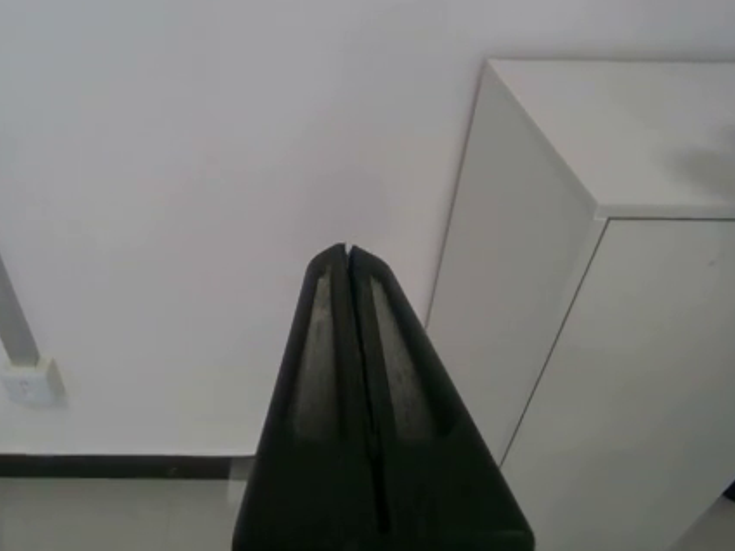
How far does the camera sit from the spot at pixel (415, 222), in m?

Approx. 0.650 m.

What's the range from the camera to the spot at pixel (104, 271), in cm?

Approx. 63.2 cm.

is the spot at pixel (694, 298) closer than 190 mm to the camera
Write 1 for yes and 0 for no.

0

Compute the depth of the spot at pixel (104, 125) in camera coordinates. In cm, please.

Approx. 53.5 cm.

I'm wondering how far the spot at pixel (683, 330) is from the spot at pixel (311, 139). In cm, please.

Approx. 36.7 cm.

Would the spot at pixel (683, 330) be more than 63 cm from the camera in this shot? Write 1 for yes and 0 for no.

0

